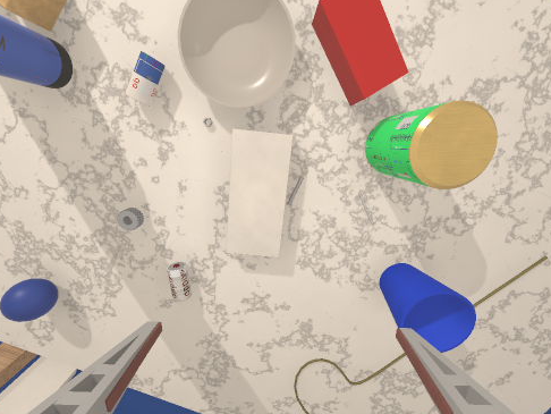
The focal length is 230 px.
- what is distance of the can seen at <434, 144> to the camera
- 19.4 centimetres.
- Find the depth of the battery seen at <179, 281>.
- 32.5 centimetres.
- What distance separates the block seen at <358, 41> from the cup seen at <431, 313>?
- 34.7 centimetres.
- For the log: distance between the battery seen at <179, 281> and the box seen at <257, 192>?
- 17.0 centimetres.
- Camera-to-box seen at <257, 192> range?
- 29.0 centimetres.
- Does the cup seen at <431, 313> fall at a range of less than 65 centimetres from the camera? Answer yes or no.
- Yes.
- Give me the range from the camera to pixel <175, 82>.
- 28.0 centimetres.
- distance from camera to the block seen at <358, 41>?
- 22.8 centimetres.
